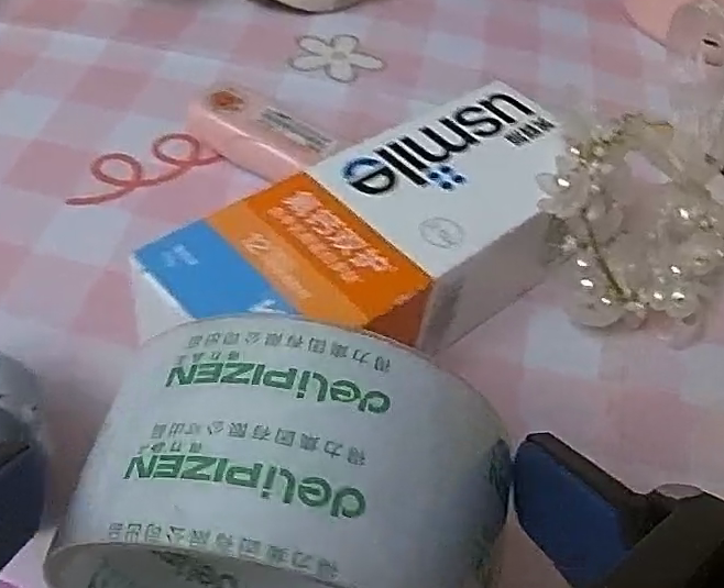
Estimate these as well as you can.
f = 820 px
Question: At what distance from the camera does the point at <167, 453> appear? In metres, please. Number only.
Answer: 0.112

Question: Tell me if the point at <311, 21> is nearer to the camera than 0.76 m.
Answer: Yes

